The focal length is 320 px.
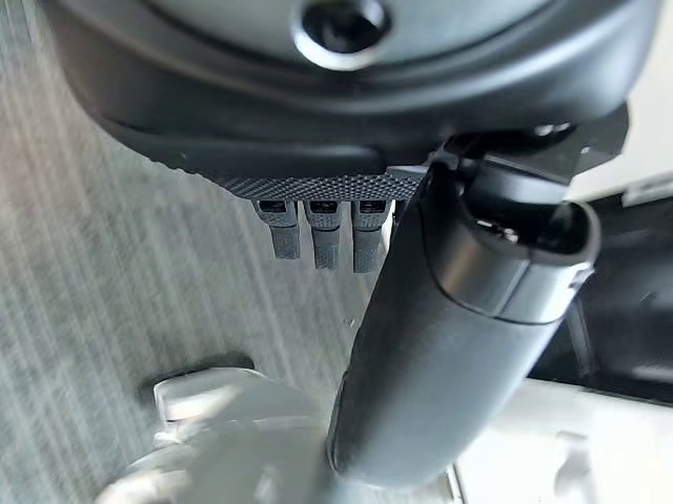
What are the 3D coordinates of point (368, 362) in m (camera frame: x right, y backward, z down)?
(0.004, -0.079, 0.025)

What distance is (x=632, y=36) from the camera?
40 mm

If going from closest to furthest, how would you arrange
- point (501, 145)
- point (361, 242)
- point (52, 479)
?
point (501, 145), point (361, 242), point (52, 479)

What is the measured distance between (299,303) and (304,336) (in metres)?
0.069

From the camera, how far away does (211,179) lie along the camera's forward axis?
7.6 centimetres

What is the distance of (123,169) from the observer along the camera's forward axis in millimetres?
543

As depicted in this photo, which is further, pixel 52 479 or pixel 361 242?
pixel 52 479

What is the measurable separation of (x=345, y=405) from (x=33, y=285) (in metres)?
0.615

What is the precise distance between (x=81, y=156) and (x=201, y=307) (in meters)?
0.313

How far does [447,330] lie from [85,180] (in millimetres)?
666

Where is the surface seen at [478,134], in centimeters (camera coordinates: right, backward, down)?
(2.3, -5.7, -2.3)

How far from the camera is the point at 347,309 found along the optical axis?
71.3 cm

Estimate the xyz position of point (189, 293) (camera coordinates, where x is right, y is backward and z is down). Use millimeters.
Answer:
(-292, -573, 56)

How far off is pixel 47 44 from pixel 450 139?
2.533 ft

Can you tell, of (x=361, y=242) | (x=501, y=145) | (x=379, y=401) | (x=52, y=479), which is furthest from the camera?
(x=52, y=479)

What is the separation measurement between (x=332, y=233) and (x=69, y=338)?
55.7 centimetres

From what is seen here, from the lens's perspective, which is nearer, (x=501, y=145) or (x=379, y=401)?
(x=501, y=145)

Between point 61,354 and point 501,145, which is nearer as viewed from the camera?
point 501,145

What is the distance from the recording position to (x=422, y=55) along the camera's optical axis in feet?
0.139

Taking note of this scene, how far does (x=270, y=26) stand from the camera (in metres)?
0.040

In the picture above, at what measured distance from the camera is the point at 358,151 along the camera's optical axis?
60 millimetres

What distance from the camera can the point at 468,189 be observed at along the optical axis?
57mm

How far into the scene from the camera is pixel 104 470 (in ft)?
1.604
